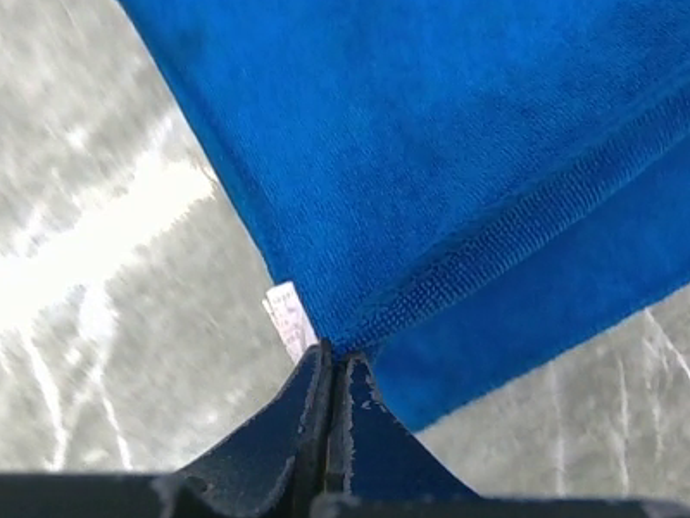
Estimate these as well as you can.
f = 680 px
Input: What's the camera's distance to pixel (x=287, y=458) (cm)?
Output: 8.5 cm
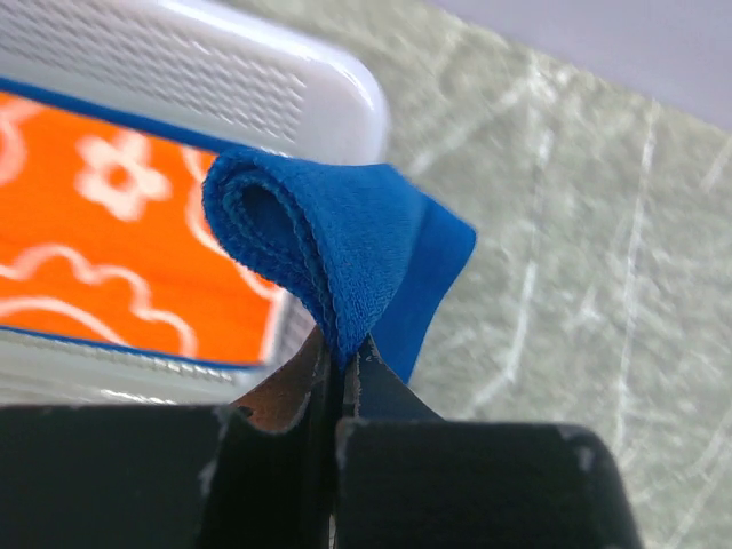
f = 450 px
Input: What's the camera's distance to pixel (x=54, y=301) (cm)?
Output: 26.3 cm
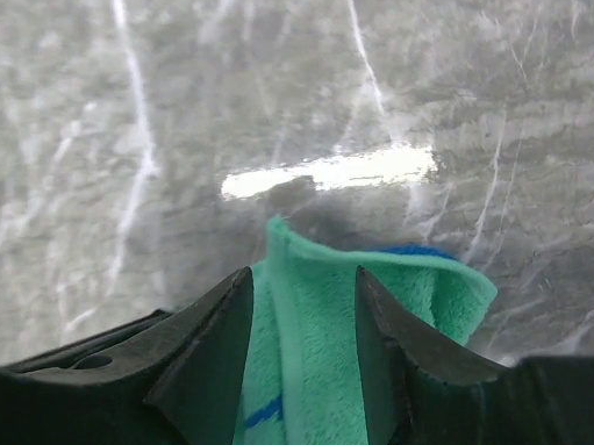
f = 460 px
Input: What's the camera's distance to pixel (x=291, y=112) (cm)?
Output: 18.7 cm
